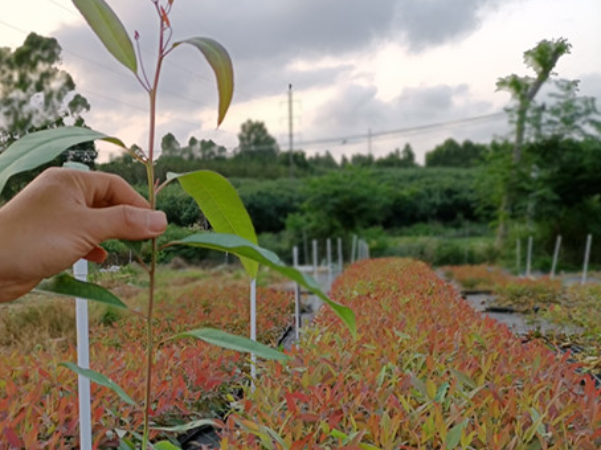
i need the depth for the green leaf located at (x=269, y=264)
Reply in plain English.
The green leaf located at (x=269, y=264) sits about 20.6 inches away.
